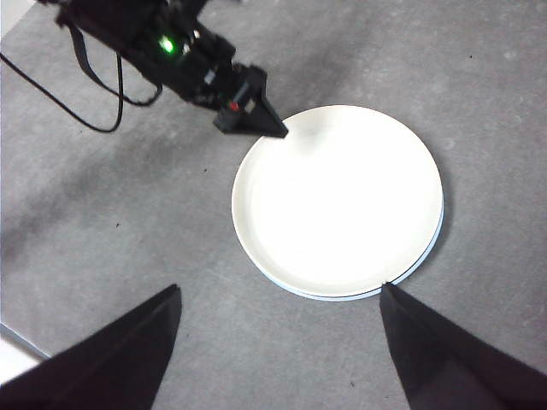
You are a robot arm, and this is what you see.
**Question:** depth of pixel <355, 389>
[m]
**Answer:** ~0.324 m

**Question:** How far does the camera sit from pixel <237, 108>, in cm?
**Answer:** ~35.0 cm

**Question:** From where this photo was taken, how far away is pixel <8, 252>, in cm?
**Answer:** ~48.1 cm

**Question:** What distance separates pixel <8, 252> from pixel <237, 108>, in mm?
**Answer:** ~358 mm

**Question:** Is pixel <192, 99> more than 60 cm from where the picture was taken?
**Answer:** No

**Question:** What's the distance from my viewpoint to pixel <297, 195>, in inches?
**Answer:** ~16.4 in

